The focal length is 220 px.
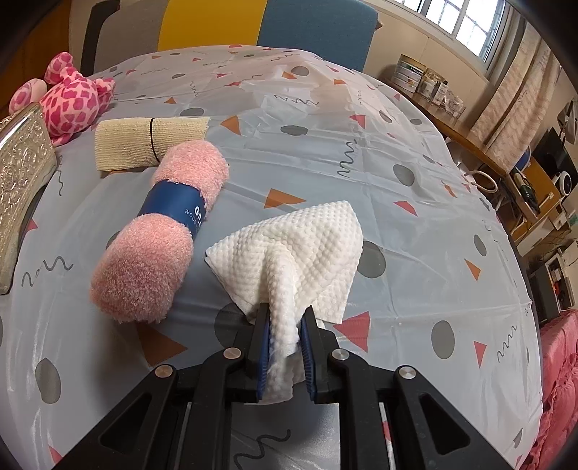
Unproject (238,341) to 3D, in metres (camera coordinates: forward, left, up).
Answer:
(0.087, 0.019, -0.038)

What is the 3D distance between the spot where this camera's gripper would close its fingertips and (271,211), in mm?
74

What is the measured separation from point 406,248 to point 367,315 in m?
0.07

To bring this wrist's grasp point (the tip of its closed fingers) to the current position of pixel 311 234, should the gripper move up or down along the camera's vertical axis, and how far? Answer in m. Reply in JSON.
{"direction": "up", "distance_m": 0.047}

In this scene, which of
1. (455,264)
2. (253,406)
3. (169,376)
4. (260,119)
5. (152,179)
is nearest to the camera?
(169,376)

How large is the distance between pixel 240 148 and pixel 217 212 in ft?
0.27

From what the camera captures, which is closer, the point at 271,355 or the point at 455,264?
the point at 271,355

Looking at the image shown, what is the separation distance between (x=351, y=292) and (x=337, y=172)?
118 mm

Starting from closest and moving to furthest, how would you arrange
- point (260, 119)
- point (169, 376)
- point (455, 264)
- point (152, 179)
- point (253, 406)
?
point (169, 376) → point (253, 406) → point (152, 179) → point (455, 264) → point (260, 119)

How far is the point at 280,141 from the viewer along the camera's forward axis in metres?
0.21

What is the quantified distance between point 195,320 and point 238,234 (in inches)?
2.17

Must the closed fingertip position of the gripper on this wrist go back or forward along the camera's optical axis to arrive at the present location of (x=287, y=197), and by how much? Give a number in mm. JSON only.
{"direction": "forward", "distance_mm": 40}

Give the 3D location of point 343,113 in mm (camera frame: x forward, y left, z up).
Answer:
(238, -76, 179)

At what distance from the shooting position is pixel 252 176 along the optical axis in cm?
17.4

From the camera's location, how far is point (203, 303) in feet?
0.38

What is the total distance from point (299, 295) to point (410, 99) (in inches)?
31.79

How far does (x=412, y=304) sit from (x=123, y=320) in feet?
0.58

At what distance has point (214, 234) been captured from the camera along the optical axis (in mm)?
140

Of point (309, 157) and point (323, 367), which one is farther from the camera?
point (309, 157)

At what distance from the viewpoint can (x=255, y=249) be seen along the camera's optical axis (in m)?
0.12

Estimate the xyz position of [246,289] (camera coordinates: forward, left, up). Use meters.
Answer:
(0.118, 0.021, -0.020)

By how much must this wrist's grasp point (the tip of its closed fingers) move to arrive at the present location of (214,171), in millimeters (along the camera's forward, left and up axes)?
(0, 45, 88)

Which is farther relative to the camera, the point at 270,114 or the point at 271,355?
the point at 270,114

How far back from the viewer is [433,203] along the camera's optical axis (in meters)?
0.21

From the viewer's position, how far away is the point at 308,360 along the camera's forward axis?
0.08 meters

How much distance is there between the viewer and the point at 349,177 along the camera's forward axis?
0.20 m

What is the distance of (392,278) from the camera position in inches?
5.83
